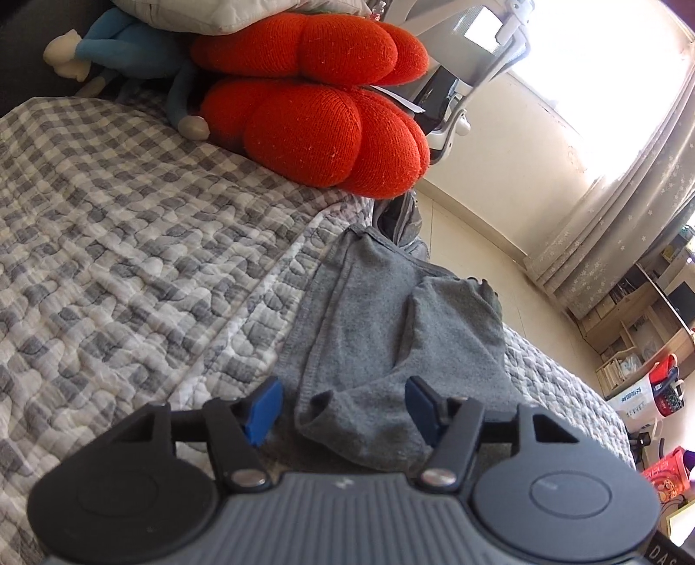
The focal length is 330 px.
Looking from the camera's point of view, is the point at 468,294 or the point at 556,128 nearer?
the point at 468,294

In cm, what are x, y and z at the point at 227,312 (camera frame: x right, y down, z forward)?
(-7.5, 0.4, 20.2)

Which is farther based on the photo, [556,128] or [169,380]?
[556,128]

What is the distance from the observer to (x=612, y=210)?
1.472 m

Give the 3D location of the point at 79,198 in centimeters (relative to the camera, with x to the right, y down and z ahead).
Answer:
(-22.4, -9.1, 19.6)

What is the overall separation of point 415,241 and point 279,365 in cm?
72.6

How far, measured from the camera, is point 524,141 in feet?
5.480

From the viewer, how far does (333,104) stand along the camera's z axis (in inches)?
12.68

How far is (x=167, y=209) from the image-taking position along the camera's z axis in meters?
0.245

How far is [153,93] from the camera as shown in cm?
38.3

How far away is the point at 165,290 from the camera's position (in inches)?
7.44

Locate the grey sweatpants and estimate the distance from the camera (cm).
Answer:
(391,313), 23.2 cm

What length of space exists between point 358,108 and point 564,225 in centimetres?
201.1

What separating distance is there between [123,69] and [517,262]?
239.7 centimetres

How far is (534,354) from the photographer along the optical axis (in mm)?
361

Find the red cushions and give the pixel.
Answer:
(322, 135)

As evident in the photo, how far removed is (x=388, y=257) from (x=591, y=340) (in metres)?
2.448

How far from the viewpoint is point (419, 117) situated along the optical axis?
31.31 inches
